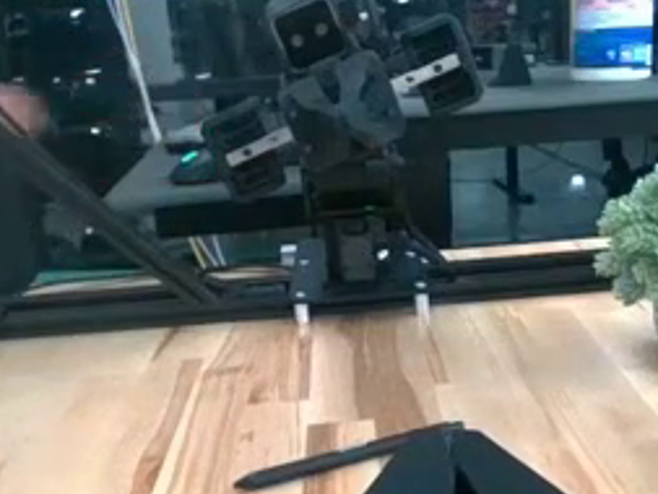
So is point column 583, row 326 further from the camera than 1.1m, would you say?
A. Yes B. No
B. No
